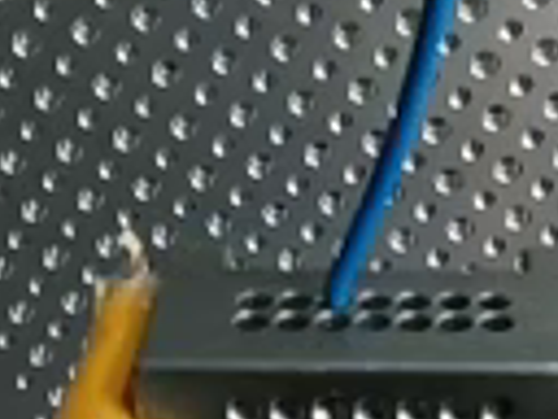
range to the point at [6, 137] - 44 cm
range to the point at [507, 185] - 44 cm
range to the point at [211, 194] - 45 cm
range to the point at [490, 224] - 45 cm
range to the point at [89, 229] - 46 cm
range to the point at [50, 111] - 43 cm
